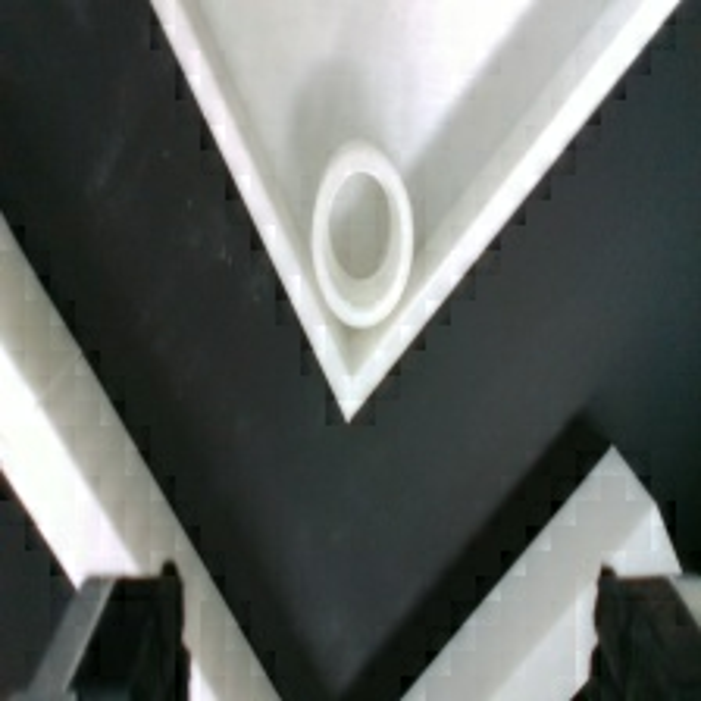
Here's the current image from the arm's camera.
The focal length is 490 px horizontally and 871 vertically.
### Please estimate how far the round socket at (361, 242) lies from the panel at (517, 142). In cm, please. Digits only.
5.6

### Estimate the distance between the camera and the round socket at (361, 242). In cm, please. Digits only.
17.8

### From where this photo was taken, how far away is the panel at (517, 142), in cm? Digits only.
16.2

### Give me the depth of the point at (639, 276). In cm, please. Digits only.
19.2

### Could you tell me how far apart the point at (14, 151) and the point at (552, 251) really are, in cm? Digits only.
19.6

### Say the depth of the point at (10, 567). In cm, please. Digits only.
20.2

